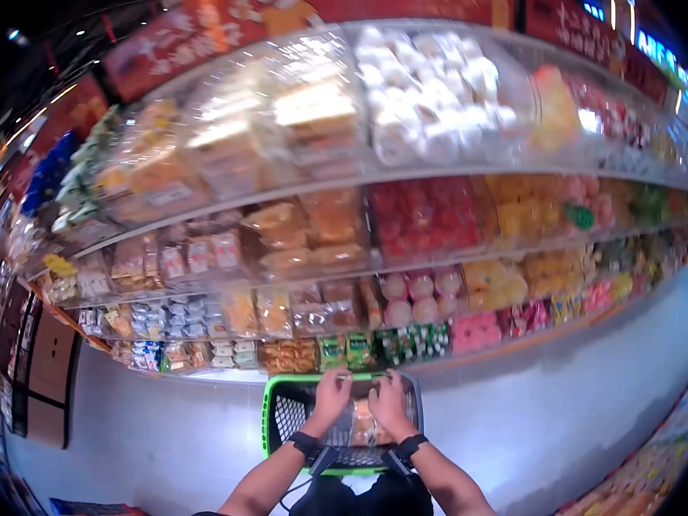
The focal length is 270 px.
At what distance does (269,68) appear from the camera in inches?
12.14

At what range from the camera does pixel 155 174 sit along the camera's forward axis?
308mm

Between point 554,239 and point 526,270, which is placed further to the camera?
point 526,270

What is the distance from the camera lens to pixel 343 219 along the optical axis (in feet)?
1.806

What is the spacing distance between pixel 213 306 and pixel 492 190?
899 millimetres

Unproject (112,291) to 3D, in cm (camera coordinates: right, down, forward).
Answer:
(-69.4, 9.7, 56.1)

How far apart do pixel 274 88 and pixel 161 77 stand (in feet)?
1.180

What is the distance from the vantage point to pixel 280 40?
35.1 centimetres

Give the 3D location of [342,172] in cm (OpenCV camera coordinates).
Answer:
(-0.2, -12.3, 36.9)

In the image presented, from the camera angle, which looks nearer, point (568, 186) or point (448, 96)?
point (448, 96)

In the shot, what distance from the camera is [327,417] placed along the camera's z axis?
435 millimetres

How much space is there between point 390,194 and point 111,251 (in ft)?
2.681

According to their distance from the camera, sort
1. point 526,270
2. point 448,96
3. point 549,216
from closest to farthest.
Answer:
point 448,96 → point 549,216 → point 526,270

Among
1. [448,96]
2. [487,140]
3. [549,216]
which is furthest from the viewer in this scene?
[549,216]

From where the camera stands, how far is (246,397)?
1274mm

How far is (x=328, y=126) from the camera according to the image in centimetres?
27.4

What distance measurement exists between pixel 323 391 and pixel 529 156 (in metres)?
0.591

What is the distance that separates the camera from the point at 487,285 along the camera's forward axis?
2.414 ft

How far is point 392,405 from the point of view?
463mm

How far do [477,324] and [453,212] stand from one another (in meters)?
0.557

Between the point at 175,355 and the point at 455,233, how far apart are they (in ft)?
3.845

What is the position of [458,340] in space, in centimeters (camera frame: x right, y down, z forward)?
(43.0, 30.4, 88.8)

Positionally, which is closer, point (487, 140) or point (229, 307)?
point (487, 140)
